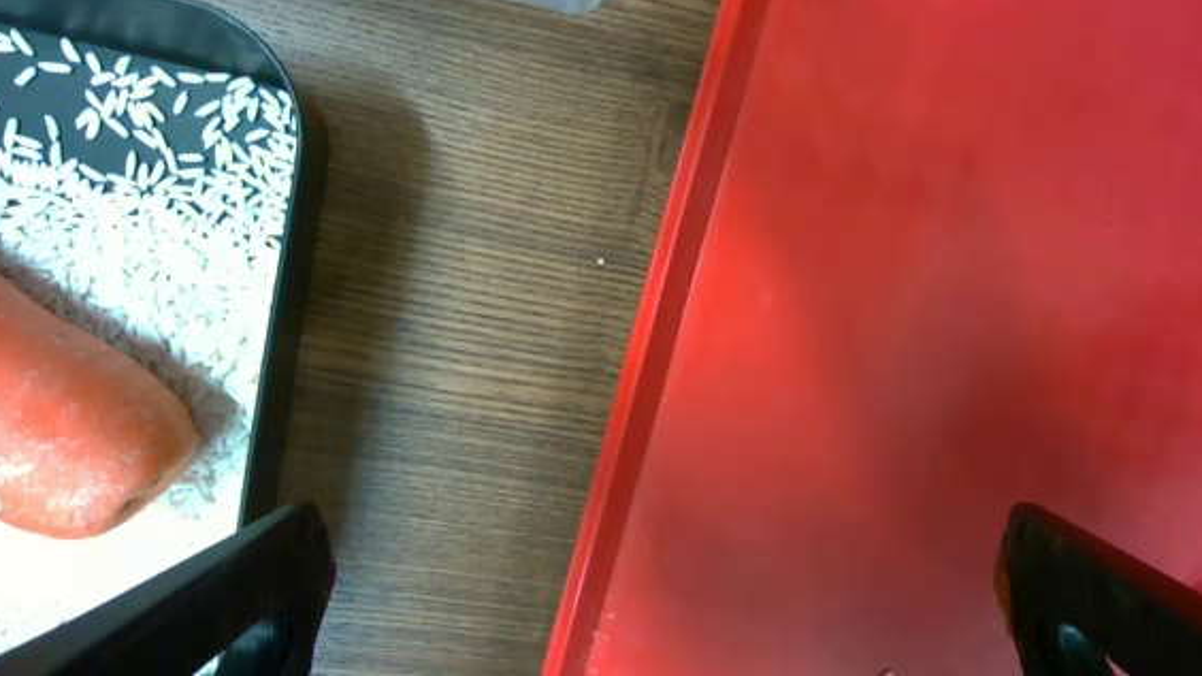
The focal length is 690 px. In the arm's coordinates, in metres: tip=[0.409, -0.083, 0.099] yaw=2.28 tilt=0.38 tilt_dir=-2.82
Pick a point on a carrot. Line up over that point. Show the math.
Carrot: at (94, 438)
Where the gripper would land: (610, 369)
Error right in the image ~ -0.114 m
Error up in the image ~ -0.005 m
Image right, in the arm's axes = (cos(yaw), sin(yaw)) = (cos(2.28), sin(2.28)) = (-0.651, 0.759)
Image up, in the arm's axes = (-sin(yaw), cos(yaw)) = (-0.759, -0.651)
Move = error right * image right + error up * image up = -0.114 * (-0.651, 0.759) + (-0.005) * (-0.759, -0.651) = (0.078, -0.083) m
New position = tip + move = (0.409, -0.083) + (0.078, -0.083) = (0.487, -0.166) m
Length of the move = sqrt(0.078**2 + (-0.083)**2) = 0.114 m
Lined up before moving (within 0.02 m)? 0.114 >= 0.02, so no
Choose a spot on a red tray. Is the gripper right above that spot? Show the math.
Red tray: at (998, 303)
Where the gripper would land: (610, 369)
Error right in the image ~ 0.121 m
Error up in the image ~ 0.019 m
Image right, in the arm's axes = (cos(yaw), sin(yaw)) = (cos(2.28), sin(2.28)) = (-0.651, 0.759)
Image up, in the arm's axes = (-sin(yaw), cos(yaw)) = (-0.759, -0.651)
Move = error right * image right + error up * image up = 0.121 * (-0.651, 0.759) + 0.019 * (-0.759, -0.651) = (-0.093, 0.079) m
New position = tip + move = (0.409, -0.083) + (-0.093, 0.079) = (0.316, -0.004) m
Length of the move = sqrt((-0.093)**2 + 0.079**2) = 0.122 m
Lined up (within 0.02 m)? 0.122 >= 0.02, so no
